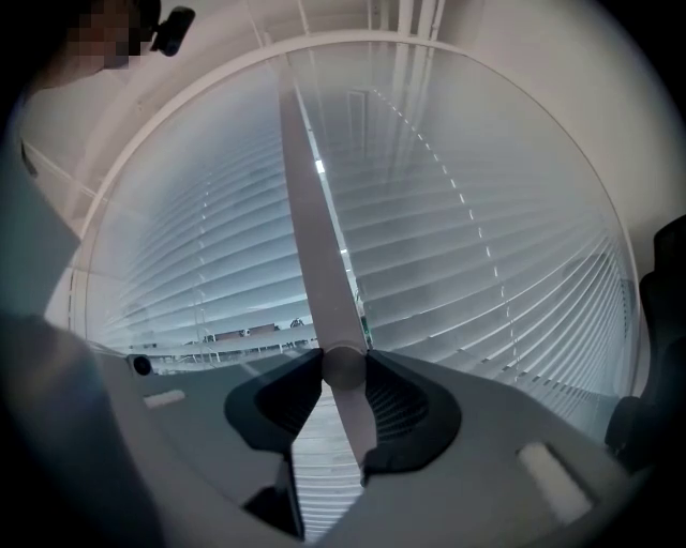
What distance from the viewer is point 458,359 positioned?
131 millimetres

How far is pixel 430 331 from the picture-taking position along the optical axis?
14.2 centimetres

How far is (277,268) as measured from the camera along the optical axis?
0.186 m

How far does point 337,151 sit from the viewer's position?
0.207 meters

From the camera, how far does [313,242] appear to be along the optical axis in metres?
0.109

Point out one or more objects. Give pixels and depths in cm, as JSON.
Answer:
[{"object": "pale tilt wand", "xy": [316, 257], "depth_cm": 10.8}]

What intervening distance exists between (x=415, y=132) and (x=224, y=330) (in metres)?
0.412

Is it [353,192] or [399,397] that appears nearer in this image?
[399,397]

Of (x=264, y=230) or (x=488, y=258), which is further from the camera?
(x=264, y=230)

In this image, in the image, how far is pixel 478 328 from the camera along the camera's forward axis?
135 millimetres

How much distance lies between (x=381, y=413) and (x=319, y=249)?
112 millimetres

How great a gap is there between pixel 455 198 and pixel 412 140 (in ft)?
0.394

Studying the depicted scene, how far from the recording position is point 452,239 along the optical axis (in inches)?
6.32

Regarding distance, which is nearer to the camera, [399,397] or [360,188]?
[399,397]

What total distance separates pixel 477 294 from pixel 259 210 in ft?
0.968

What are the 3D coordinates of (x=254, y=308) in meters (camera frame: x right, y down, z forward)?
(-0.108, 0.045, 0.178)

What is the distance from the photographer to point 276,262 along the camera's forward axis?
18.8 centimetres

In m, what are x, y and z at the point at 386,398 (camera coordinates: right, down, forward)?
(0.022, 0.068, 0.072)
